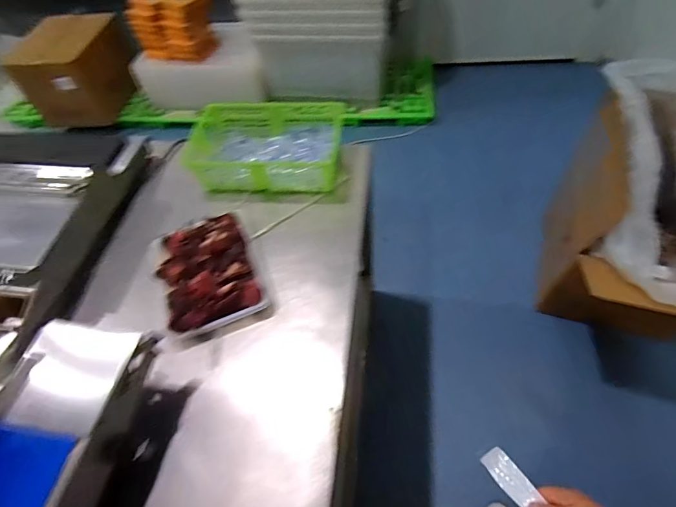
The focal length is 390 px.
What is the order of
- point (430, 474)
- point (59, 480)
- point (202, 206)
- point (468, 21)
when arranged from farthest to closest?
1. point (468, 21)
2. point (430, 474)
3. point (202, 206)
4. point (59, 480)

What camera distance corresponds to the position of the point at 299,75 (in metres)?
1.851

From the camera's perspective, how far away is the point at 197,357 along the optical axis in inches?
27.17

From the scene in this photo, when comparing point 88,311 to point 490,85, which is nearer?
point 88,311

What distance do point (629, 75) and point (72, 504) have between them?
1530mm

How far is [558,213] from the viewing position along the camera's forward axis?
1.207 meters

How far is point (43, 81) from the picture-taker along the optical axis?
1.863 metres

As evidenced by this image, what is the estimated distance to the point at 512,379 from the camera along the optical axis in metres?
1.245

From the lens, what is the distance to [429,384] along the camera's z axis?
1.272m

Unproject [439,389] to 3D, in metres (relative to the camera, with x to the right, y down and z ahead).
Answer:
(0.326, 0.437, 1.266)

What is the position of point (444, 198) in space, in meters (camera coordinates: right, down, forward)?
(0.366, -0.188, 1.357)

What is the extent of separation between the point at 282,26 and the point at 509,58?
49.41 inches

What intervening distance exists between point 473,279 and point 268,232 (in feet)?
2.607

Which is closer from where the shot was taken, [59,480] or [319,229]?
[59,480]

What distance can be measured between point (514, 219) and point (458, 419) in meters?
0.660

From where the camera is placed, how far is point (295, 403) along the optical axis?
659 mm

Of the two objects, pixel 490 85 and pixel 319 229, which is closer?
pixel 319 229

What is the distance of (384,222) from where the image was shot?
1365mm

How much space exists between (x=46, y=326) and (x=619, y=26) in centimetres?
250.9

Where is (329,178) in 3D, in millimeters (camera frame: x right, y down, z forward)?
(-18, -165, 867)

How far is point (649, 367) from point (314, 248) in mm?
1143

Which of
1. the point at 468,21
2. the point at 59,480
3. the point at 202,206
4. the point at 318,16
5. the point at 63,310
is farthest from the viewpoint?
the point at 468,21

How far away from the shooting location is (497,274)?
4.281 ft
